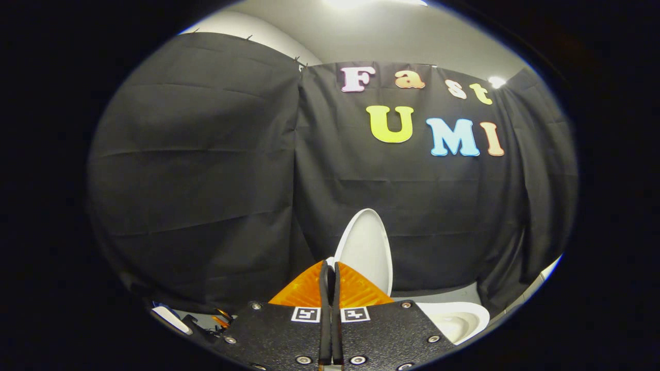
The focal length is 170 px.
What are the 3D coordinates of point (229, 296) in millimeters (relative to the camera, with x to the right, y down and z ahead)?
(-525, 597, 557)

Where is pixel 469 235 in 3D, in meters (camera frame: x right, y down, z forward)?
(0.897, 0.328, 0.828)

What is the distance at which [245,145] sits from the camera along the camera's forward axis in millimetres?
738

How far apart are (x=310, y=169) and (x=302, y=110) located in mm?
518

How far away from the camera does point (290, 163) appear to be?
103.0 centimetres

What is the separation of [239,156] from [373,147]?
2.559 feet

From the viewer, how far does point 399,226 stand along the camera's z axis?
97.7cm

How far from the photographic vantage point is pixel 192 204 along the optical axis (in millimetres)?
499

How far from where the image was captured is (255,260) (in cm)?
73.6

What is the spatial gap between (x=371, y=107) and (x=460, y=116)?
2.194 feet

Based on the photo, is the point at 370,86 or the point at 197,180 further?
the point at 370,86

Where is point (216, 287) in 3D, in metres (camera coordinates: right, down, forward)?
(-0.558, 0.513, 0.518)

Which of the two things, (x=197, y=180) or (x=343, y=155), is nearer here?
(x=197, y=180)

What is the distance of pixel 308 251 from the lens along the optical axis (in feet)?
3.675

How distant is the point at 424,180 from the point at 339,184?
53.9 cm

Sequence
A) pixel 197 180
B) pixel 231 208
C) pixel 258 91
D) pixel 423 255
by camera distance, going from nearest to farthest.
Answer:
pixel 197 180
pixel 231 208
pixel 258 91
pixel 423 255

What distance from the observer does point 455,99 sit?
83.9cm

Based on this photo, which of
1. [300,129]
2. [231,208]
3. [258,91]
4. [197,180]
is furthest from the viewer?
[300,129]

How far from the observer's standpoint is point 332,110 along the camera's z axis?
1082 mm

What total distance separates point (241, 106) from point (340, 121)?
0.657 meters

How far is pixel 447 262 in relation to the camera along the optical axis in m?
0.875

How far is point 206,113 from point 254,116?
299mm

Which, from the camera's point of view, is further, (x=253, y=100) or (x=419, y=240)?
(x=419, y=240)
